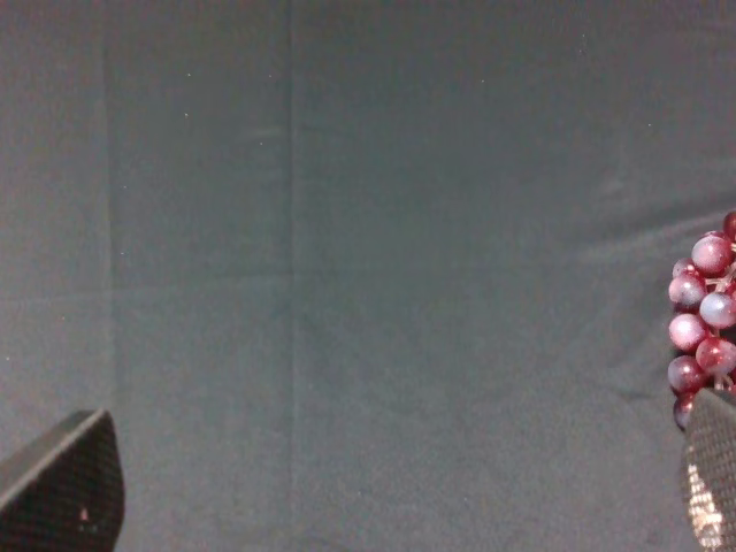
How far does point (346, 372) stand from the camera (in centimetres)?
37.1

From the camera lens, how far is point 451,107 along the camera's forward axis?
18.52 inches

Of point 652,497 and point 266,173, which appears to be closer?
point 652,497

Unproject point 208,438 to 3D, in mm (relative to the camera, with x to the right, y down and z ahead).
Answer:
(-80, 84, 353)

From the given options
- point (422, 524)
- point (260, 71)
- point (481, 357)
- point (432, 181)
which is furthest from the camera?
point (260, 71)

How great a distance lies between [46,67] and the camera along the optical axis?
0.494m

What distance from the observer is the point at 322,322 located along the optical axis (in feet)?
1.268

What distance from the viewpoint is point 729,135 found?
17.84 inches

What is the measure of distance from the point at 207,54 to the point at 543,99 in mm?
236

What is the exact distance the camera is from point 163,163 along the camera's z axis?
44.7 cm

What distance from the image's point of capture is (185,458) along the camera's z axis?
1.143 ft

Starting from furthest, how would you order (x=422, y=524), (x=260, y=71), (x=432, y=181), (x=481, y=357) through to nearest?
(x=260, y=71) → (x=432, y=181) → (x=481, y=357) → (x=422, y=524)

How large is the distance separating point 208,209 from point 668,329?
0.895ft

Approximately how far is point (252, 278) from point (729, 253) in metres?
0.257

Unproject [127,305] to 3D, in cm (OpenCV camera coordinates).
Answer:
(-13.4, 1.9, 39.4)

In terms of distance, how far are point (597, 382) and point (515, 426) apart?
51 millimetres

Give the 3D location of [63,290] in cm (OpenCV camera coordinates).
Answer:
(-17.2, 1.0, 39.9)

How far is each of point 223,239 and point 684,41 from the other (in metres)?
0.350

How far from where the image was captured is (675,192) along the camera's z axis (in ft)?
1.410

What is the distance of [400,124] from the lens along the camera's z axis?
1.519 ft

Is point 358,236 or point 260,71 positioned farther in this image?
point 260,71

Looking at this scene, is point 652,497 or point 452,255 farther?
point 452,255

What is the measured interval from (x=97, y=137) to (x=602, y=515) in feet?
1.224
